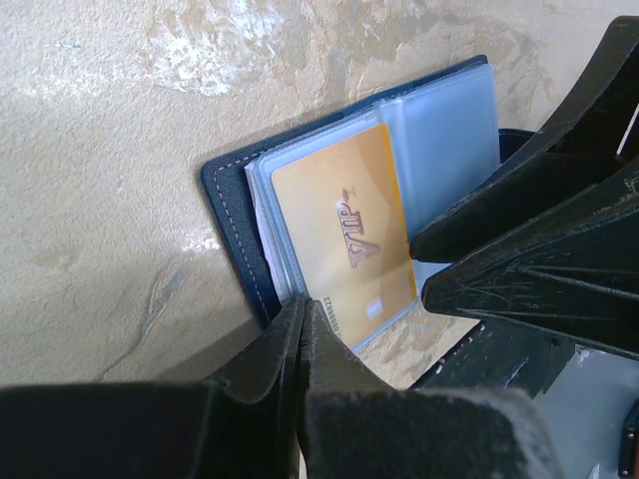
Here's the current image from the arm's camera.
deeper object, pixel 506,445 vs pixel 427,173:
pixel 427,173
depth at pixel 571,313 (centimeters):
14.1
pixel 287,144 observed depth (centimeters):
13.2
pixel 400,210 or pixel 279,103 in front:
pixel 279,103
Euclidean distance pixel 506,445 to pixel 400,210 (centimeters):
14.1
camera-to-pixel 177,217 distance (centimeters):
12.0
